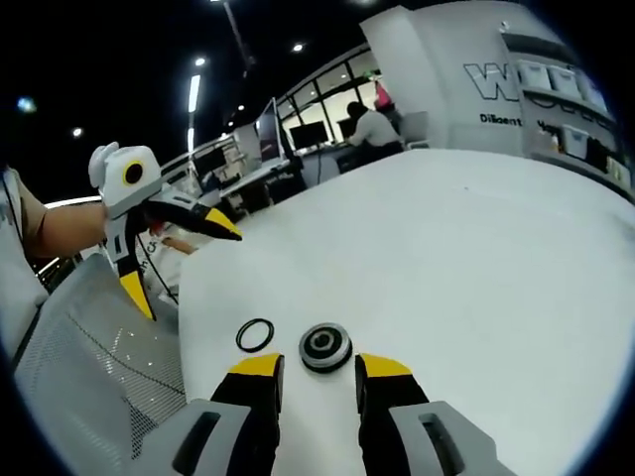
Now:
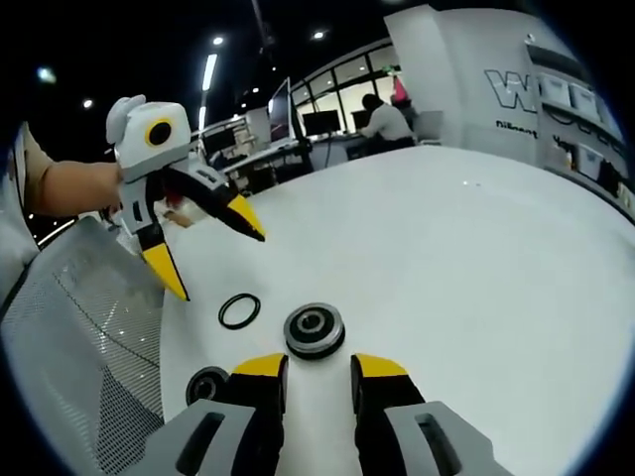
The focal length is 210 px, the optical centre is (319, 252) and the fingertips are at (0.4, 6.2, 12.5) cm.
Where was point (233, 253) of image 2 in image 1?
[240, 278]
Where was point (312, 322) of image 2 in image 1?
[322, 341]
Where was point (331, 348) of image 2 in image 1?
[340, 362]
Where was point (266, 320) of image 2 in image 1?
[280, 342]
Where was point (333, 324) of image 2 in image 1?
[341, 341]
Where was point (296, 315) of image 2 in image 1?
[308, 336]
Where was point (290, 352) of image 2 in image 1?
[305, 368]
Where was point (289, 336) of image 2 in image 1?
[304, 354]
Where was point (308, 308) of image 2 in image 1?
[318, 329]
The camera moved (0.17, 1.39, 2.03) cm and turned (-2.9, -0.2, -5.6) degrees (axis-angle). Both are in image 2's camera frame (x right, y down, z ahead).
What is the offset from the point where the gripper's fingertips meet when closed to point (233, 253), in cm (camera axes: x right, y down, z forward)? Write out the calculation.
In image 1: (240, 278)
Lens distortion: small
Without the rotation = (240, 278) rotated by (2.9, 0.2, 5.6) degrees = (240, 260)
Parallax in x = 240 - 233 = 7 px, too small to triangulate
Estimated depth ~ 29.8 cm
Right of the camera ~ -13.0 cm
Down from the camera ~ 0.1 cm
Offset = (right, down, depth) - fingertips = (-13.0, 0.1, 29.8) - (0.4, 6.2, 12.5) = (-13.4, -6.1, 17.3) cm
Would closing now pinch that exact spot? no
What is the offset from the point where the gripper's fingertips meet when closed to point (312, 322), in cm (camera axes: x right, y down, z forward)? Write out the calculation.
In image 1: (322, 341)
Lens distortion: small
Without the rotation = (322, 341) rotated by (2.9, 0.2, 5.6) degrees = (315, 329)
Parallax in y = 329 - 322 = 7 px, too small to triangulate
Estimated depth ~ 14.2 cm
Right of the camera ~ -0.6 cm
Down from the camera ~ 4.9 cm
Offset = (right, down, depth) - fingertips = (-0.6, 4.9, 14.2) - (0.4, 6.2, 12.5) = (-1.0, -1.3, 1.7) cm
Would closing now pinch that exact spot? no
